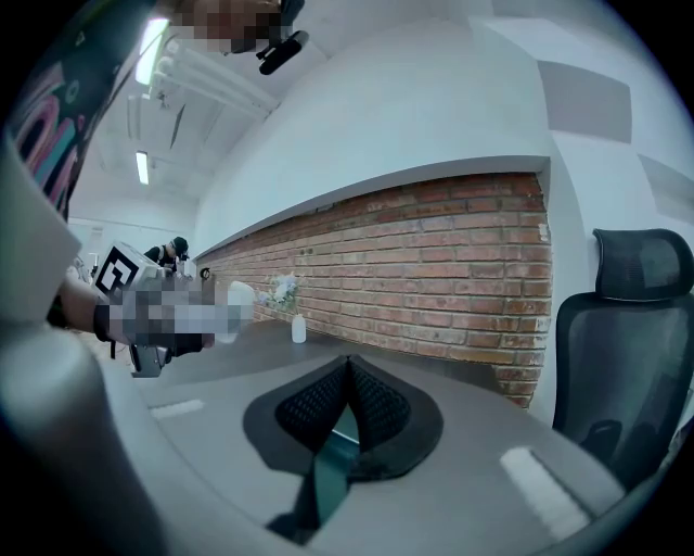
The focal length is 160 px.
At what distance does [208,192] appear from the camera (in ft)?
6.968

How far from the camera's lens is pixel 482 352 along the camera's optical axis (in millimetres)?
440

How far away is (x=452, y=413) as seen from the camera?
25.7 centimetres

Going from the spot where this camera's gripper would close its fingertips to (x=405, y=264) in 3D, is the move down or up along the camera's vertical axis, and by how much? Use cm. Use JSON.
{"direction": "up", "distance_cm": 9.9}

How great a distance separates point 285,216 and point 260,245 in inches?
18.72

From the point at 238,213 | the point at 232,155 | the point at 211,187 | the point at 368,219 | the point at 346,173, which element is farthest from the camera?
the point at 211,187

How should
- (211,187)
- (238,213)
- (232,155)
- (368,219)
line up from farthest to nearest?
(211,187) > (232,155) > (238,213) > (368,219)

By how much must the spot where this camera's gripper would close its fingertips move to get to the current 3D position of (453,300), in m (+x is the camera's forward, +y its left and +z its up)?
(0.401, -0.366, -0.030)

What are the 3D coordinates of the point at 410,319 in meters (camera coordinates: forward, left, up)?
(0.589, -0.230, -0.165)

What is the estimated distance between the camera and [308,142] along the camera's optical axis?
0.739 m

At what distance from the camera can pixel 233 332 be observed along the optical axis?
0.178m

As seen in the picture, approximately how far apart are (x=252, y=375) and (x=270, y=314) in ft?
2.459

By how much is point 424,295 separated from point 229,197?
196.1 centimetres

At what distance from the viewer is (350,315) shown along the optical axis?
0.736 meters

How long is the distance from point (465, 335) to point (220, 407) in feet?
2.448

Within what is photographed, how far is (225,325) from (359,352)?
0.539 meters

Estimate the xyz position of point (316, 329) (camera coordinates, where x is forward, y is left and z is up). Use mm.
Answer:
(856, 183, -290)

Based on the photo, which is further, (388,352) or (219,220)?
(219,220)

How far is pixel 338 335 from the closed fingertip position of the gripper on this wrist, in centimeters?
70.4

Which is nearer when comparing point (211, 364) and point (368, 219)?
point (211, 364)

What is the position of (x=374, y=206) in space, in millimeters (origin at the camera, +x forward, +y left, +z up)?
(688, -110, 308)

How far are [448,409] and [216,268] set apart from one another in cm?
291.8

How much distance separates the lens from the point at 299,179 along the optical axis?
766mm

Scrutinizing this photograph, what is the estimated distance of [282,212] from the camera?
0.871 metres

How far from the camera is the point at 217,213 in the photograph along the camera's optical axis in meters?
1.611

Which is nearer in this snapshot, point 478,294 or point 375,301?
point 478,294

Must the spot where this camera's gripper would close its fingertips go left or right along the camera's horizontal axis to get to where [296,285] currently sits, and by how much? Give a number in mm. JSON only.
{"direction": "left", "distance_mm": 203}
